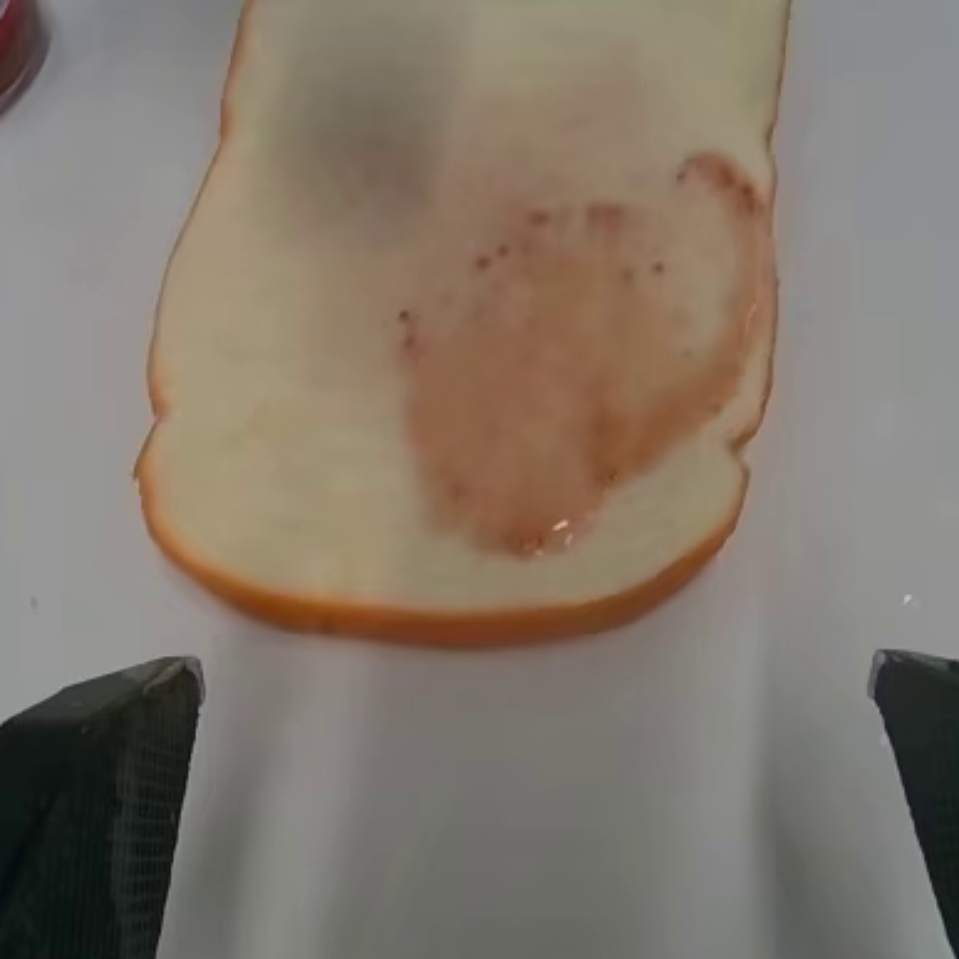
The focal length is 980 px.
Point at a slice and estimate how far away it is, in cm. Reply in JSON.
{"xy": [462, 353], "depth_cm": 15.7}
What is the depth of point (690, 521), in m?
0.14
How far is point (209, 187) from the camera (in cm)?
17.8
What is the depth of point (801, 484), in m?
0.15
